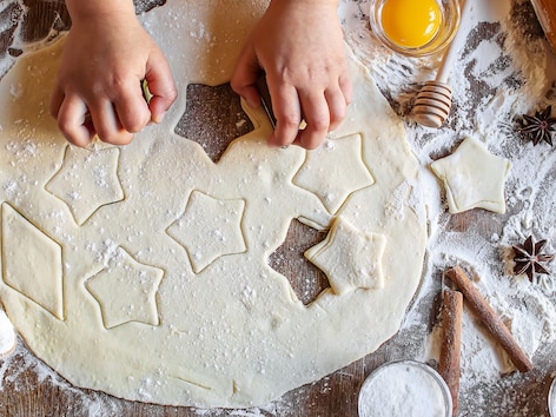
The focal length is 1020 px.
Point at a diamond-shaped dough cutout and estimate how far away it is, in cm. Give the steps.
Pixel: (32, 262)
Endpoints: (2, 204), (61, 319)
Size in pixels = sqrt((61 - 2)^2 + (319 - 204)^2) = 129 px
Real size: about 8.4 cm
Depth = focal length * real size / size in pixels = 1020 * 8.4 / 129 = 66.4 cm
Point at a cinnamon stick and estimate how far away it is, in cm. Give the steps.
Pixel: (490, 318)
Endpoints: (451, 267), (529, 370)
Size in pixels = sqrt((529 - 451)^2 + (370 - 267)^2) = 129 px
Real size: about 8.4 cm
Depth = focal length * real size / size in pixels = 1020 * 8.4 / 129 = 66.4 cm
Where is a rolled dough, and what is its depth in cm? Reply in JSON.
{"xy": [194, 230], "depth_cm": 65.9}
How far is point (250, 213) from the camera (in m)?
0.66
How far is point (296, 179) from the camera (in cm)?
66.1
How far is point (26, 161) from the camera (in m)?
0.66
